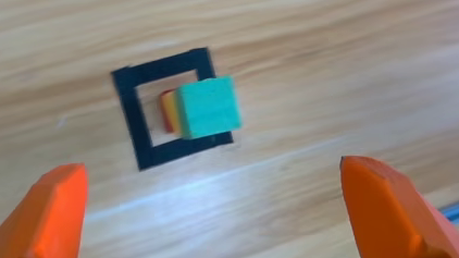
In reality, the green cube is 45 millimeters wide.
The green cube has a depth from the camera of 321 millimeters.
